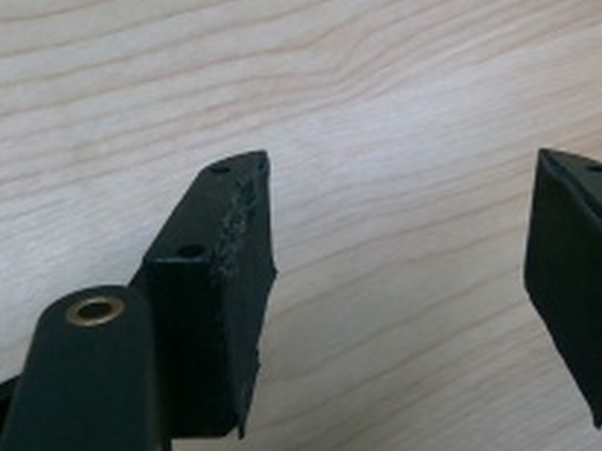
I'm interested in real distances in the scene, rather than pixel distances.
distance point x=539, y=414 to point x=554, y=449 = 0.3 in
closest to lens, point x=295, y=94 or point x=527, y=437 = Point x=527, y=437
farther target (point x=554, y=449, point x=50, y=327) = Point x=554, y=449
